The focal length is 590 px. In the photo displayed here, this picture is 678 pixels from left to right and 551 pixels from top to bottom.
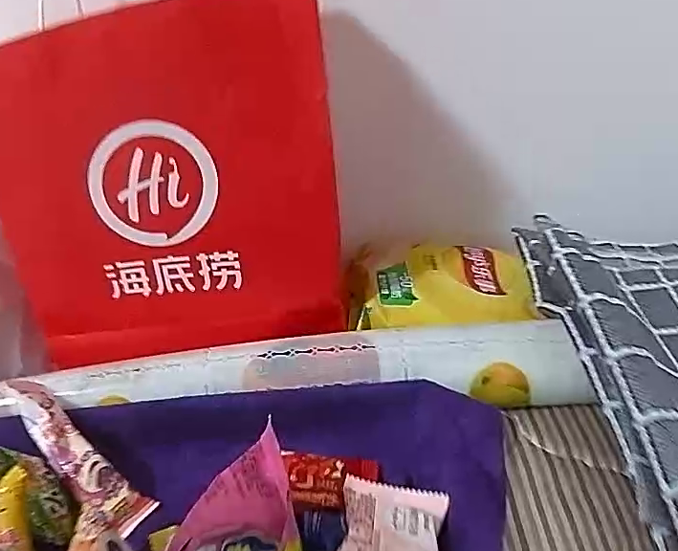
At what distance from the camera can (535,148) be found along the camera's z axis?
46.2 centimetres

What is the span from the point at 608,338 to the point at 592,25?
262 mm

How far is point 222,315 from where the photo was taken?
1.280 feet

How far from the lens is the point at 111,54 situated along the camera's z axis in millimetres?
310

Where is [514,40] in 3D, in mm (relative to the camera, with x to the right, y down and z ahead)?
(132, -189, 419)

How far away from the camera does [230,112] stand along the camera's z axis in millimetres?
330

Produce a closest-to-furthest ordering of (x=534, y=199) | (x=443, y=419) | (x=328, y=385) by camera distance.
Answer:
(x=443, y=419), (x=328, y=385), (x=534, y=199)

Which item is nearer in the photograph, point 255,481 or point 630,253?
point 255,481

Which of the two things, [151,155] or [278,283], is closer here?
[151,155]

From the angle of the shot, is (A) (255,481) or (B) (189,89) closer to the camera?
(A) (255,481)

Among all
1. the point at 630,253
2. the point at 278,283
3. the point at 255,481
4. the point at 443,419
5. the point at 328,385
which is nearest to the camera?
the point at 255,481

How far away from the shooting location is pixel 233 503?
0.23 metres

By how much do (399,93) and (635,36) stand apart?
20.2cm

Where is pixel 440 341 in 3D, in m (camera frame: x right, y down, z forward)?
(0.063, 0.040, 0.366)

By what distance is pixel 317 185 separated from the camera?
13.83 inches

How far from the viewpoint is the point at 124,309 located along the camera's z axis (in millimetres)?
391

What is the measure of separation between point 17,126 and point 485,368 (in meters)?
0.33

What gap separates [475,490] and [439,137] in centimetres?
28.5

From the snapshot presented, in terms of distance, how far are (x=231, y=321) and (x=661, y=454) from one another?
277 millimetres

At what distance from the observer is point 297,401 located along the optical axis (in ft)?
1.12

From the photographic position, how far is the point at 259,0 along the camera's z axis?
0.30 meters

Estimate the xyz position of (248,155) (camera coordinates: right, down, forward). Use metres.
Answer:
(-0.052, -0.073, 0.343)

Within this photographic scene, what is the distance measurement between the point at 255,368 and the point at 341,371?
5.2 cm
